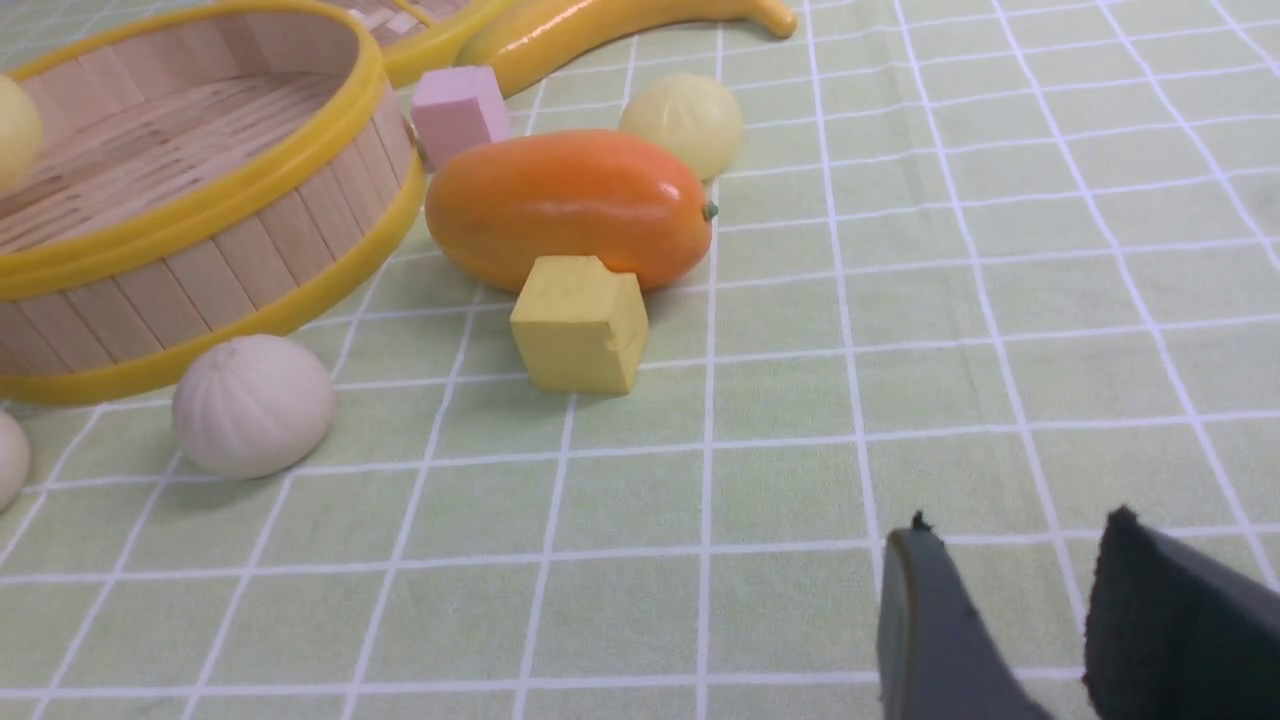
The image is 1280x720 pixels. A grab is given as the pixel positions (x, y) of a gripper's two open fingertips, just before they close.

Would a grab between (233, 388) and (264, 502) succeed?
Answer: Yes

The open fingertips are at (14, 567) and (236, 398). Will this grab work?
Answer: No

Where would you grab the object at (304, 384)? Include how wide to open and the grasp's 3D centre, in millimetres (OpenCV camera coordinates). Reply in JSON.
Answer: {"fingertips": [[165, 514], [367, 352]], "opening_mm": 85, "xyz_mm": [-133, 18, 314]}

